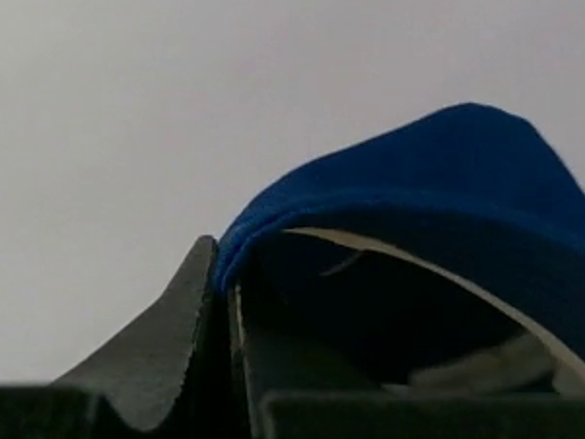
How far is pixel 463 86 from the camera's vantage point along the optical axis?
69.7 cm

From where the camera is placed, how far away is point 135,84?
656 mm

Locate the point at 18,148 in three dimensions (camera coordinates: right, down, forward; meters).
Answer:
(-0.244, -0.063, 0.658)

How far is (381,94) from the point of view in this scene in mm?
689

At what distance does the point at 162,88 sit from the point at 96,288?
198 mm

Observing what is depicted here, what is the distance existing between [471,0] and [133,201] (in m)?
0.35

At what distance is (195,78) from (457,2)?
0.24 metres

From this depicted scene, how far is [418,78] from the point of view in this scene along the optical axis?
69.0 cm

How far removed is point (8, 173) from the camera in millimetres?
663

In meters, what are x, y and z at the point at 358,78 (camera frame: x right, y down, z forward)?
(0.059, -0.127, 0.682)

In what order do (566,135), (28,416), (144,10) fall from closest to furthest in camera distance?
(28,416) < (144,10) < (566,135)

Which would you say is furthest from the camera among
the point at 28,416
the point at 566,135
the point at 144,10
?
the point at 566,135

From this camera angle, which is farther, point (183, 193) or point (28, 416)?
point (183, 193)

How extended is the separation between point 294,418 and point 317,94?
65.6 centimetres

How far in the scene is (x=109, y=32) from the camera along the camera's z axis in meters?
0.64

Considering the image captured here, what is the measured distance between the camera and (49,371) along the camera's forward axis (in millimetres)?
723

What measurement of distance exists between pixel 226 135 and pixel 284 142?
0.05m

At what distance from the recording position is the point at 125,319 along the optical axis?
0.72 metres

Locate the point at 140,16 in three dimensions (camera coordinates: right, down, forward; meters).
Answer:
(-0.132, -0.176, 0.640)

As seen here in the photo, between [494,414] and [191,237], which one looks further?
[191,237]

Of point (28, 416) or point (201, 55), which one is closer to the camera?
point (28, 416)

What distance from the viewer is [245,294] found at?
110 millimetres

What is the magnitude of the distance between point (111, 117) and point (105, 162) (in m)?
0.04
